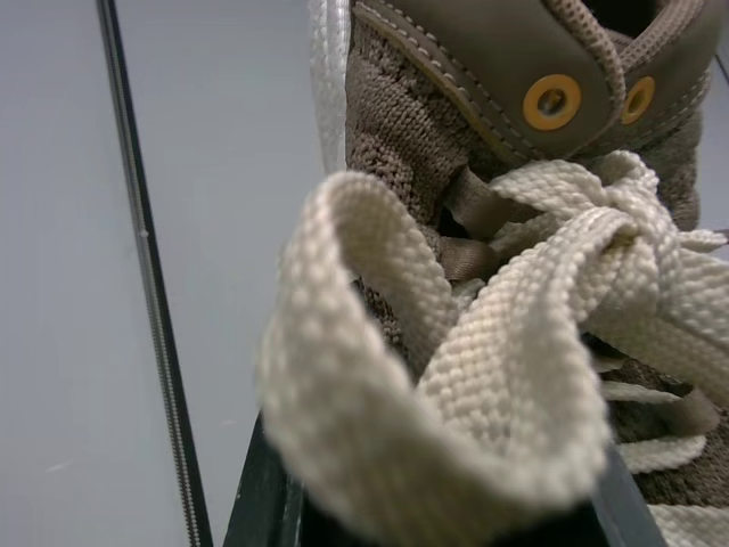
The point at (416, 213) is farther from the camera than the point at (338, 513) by three centimetres.
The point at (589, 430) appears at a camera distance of six centimetres.
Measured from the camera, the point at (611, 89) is eight centimetres away.
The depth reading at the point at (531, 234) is eight centimetres.
